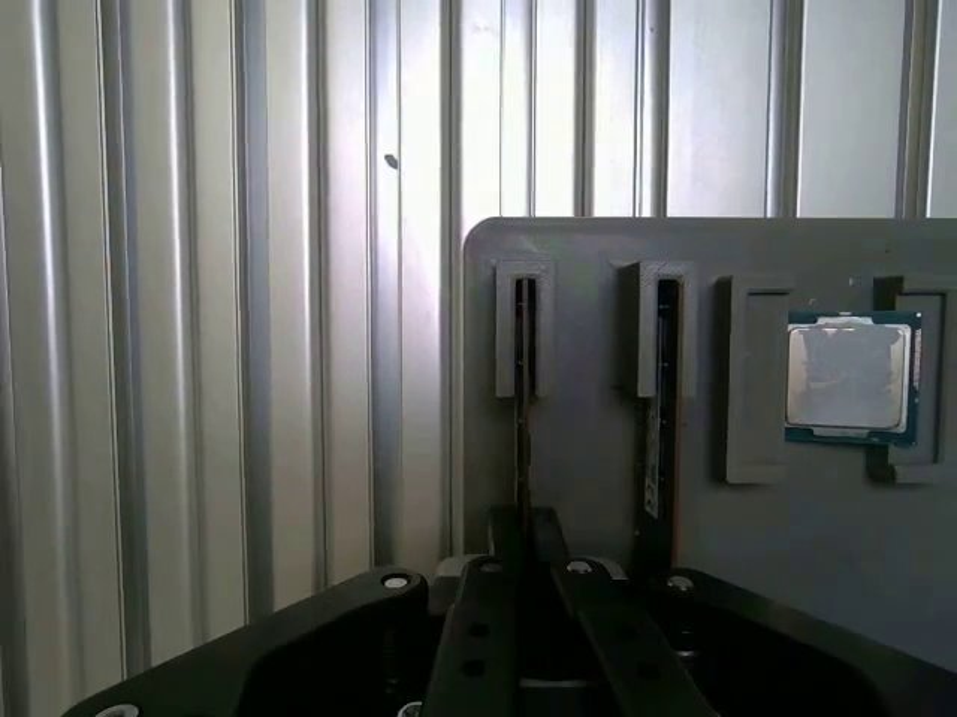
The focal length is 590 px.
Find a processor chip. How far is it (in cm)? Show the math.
Location: (853, 362)
Opposite edges: (788, 374), (918, 378)
Span in pixels = sqrt((918 - 788)**2 + (378 - 374)**2) = 130 px
True span ~ 3.4 cm
Depth = focal length * true span / span in pixels = 590 * 3.4 / 130 = 15.4 cm
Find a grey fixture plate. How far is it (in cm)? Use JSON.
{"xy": [842, 531], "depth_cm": 17.4}
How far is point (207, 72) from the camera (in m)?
0.174
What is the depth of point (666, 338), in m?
0.151
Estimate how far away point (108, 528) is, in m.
0.183
